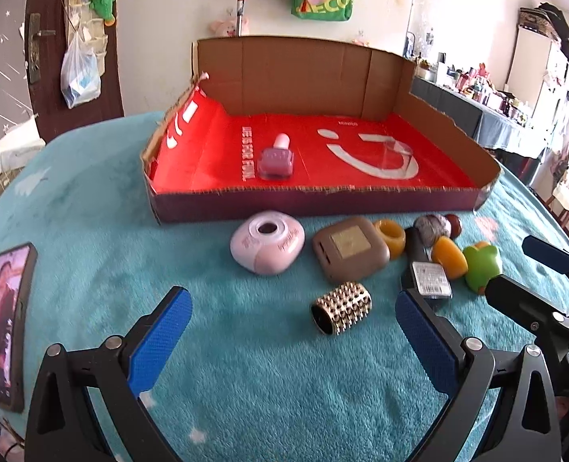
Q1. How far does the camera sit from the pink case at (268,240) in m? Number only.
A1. 0.162

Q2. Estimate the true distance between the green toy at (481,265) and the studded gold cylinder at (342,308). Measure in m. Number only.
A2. 0.131

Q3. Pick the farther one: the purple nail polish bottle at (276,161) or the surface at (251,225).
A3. purple nail polish bottle at (276,161)

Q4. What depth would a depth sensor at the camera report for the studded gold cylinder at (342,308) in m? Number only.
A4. 0.133

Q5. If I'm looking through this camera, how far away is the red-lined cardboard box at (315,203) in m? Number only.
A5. 0.194

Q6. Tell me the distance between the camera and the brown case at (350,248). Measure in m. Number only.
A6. 0.169

